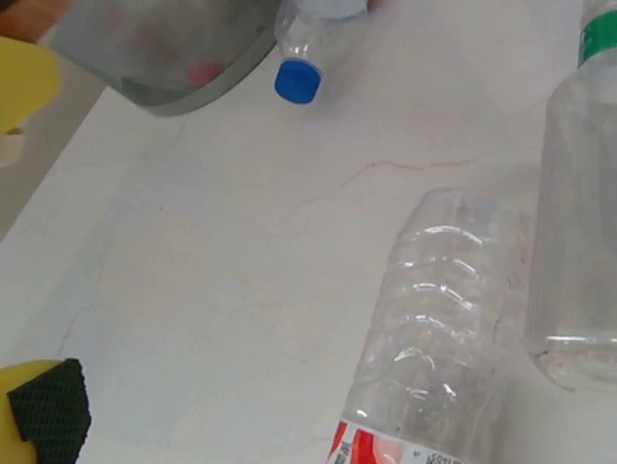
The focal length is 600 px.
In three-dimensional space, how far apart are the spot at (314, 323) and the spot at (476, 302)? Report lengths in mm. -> around 132 mm
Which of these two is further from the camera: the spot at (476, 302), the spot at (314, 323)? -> the spot at (314, 323)
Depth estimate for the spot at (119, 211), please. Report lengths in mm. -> around 530 mm
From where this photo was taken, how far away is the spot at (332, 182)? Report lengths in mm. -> around 395 mm
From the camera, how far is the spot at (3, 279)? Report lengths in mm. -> around 591 mm
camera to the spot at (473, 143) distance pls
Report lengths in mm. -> around 343 mm
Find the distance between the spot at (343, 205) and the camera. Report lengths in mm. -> around 381 mm
